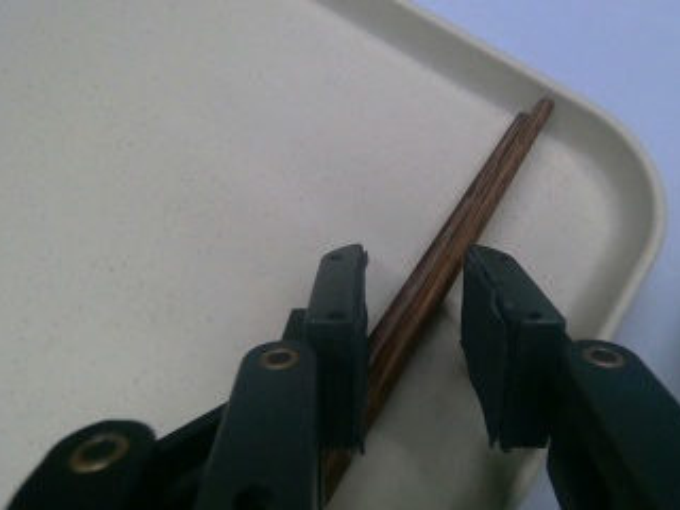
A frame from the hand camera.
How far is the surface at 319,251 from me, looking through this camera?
12 centimetres
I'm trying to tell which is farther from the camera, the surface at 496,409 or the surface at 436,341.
The surface at 436,341
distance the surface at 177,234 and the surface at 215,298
2 centimetres
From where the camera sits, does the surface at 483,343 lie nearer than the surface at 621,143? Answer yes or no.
Yes
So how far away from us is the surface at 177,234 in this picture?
12 centimetres
